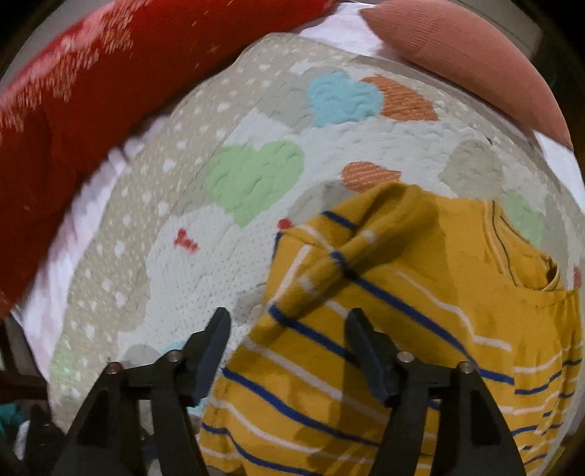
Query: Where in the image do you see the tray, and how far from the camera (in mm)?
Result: I'd need a view that shows the tray, and this one doesn't.
Query: How far is the surface at (150,305) from me, looking through this camera in mm? Reply in plain English.
Result: That's 153 millimetres.
Query: Give a pixel on the quilt, and its distance along the optical axis in mm.
Result: (205,264), 161 millimetres
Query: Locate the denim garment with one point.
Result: This photo doesn't show any denim garment.
Query: camera to the surface at (229,287) distance pls
In mm, please. Reply in plain English.
Result: Estimated at 155 millimetres.
